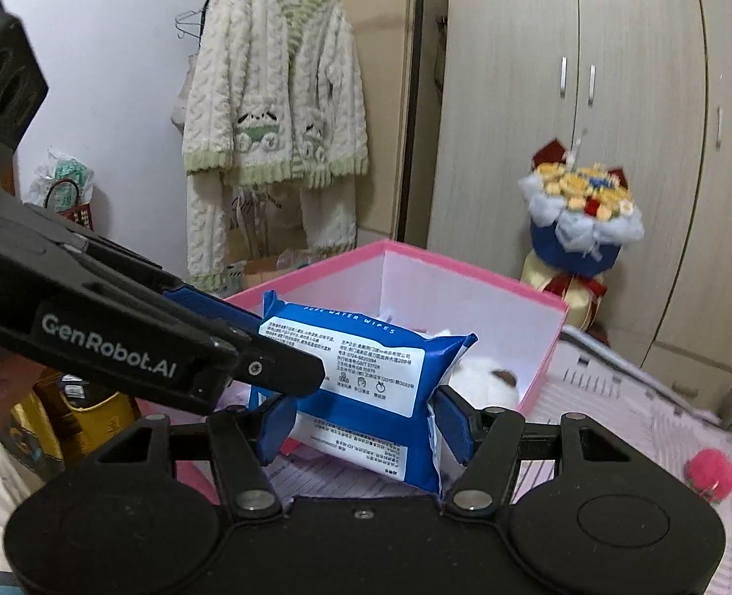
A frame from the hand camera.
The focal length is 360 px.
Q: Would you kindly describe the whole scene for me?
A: A black gripper labelled GenRobot.AI holds a blue and white packet of wipes in front of an open pink-edged box. Behind it, a fluffy white and green outfit hangs near a pale wall, and a colourful bouquet stands before light wooden cabinets. A pink fuzzy ball lies on a pale surface at the right.
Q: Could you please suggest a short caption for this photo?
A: Gripper holding a blue wipes packet
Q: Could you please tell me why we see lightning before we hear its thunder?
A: Light travels through air much faster than sound does.
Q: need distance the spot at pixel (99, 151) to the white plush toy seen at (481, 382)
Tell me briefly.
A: Approximately 145.2 centimetres.
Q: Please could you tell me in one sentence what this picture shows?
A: The picture shows a black gripper grasping a blue packet of wipes by an open pink and white box in a room with cabinets and hanging clothes.
